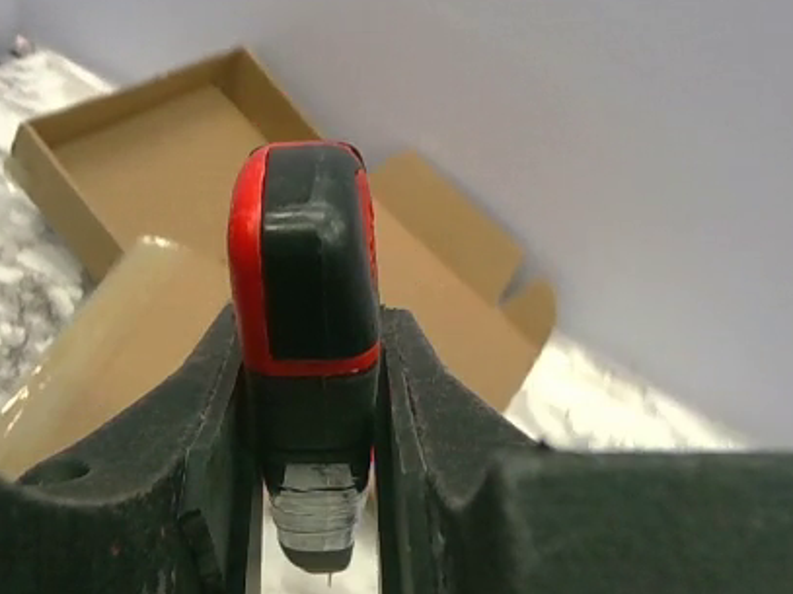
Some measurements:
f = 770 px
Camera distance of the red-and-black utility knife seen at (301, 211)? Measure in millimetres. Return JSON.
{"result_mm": 88}
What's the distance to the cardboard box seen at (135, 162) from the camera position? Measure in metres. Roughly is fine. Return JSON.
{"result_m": 0.69}
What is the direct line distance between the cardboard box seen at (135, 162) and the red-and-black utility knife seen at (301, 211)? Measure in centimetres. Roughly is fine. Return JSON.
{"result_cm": 63}
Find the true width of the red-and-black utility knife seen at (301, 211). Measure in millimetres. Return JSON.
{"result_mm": 17}
